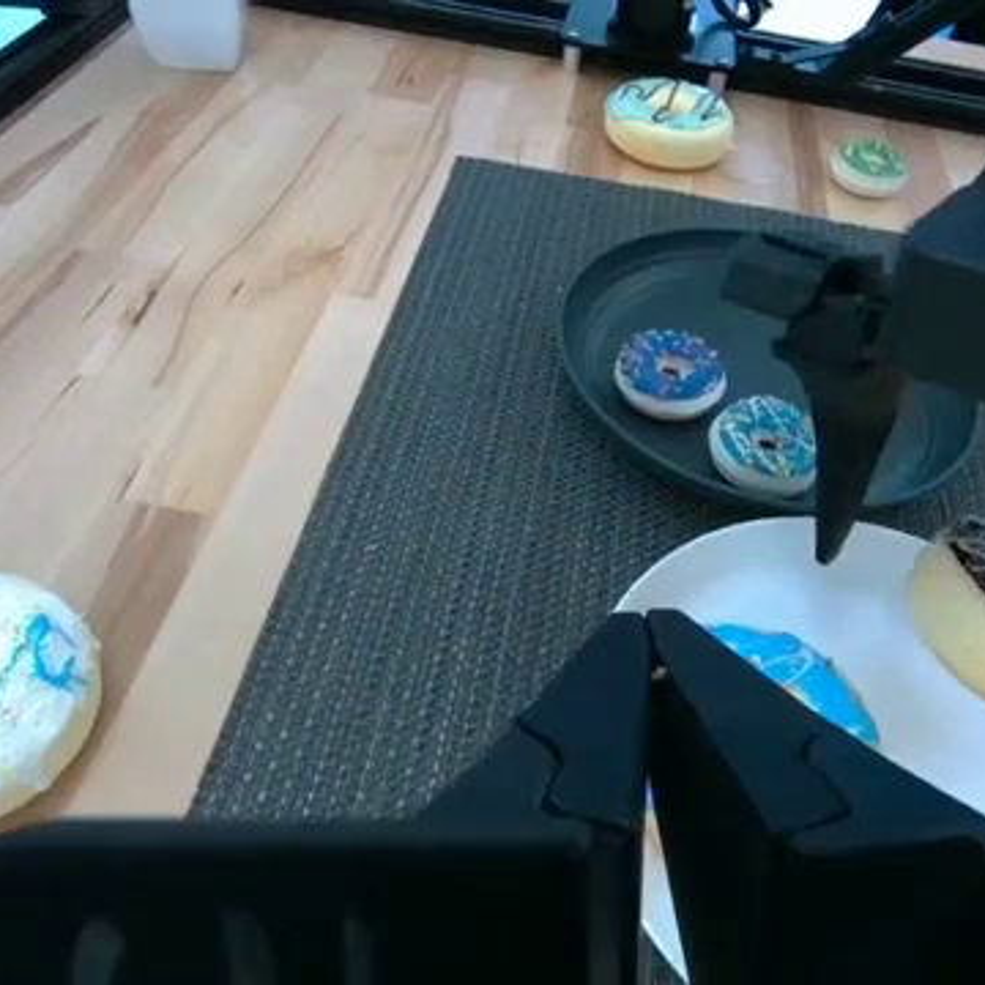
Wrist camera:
- If only the left half of the picture were kept, would the part of the white plate at <742, 575> be cropped out?
- yes
- Pushing the white plate at <742, 575> leftward: does that bring it nearer the image centre?
- yes
